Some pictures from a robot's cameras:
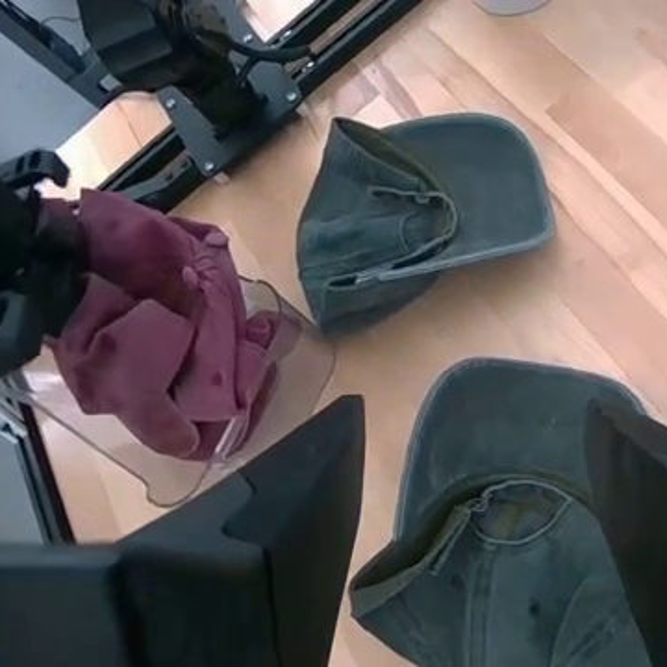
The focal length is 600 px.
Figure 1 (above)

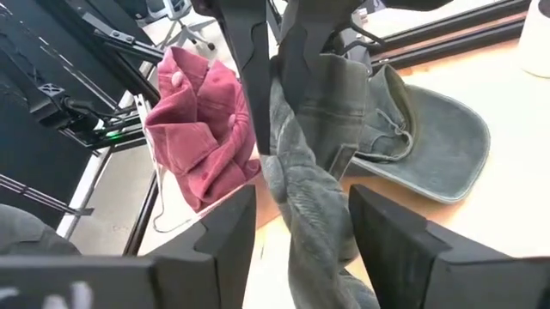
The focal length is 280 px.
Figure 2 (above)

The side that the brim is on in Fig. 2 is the right.
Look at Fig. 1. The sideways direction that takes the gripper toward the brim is right.
